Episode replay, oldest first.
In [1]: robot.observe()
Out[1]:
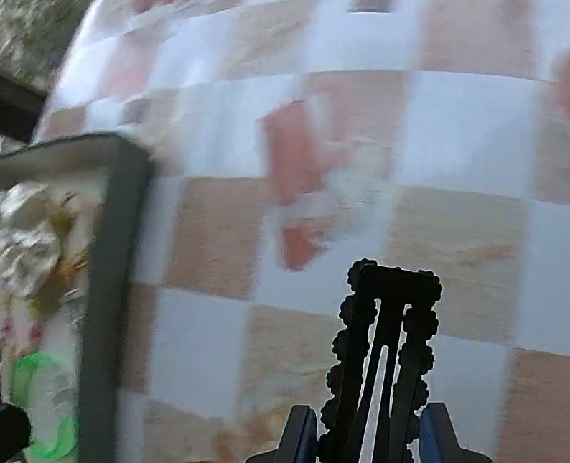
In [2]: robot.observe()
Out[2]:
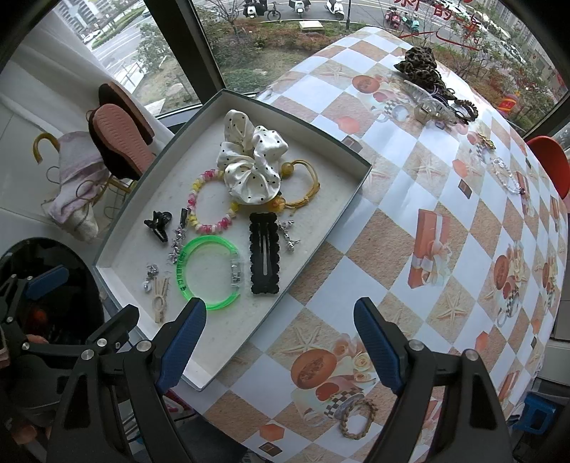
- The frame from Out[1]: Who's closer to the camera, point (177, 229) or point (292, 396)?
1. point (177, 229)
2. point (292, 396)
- 2. point (292, 396)
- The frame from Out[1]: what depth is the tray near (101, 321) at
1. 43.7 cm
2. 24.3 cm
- 2. 24.3 cm
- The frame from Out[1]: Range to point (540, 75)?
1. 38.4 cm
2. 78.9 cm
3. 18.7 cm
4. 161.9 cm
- 3. 18.7 cm
